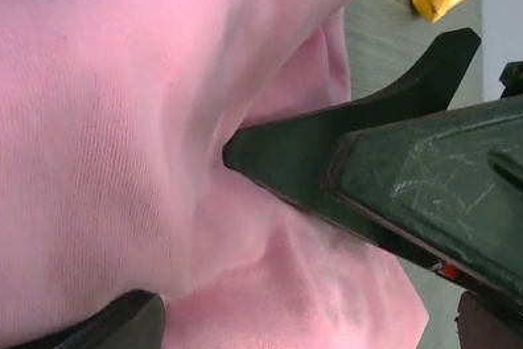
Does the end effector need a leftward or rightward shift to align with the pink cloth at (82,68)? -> left
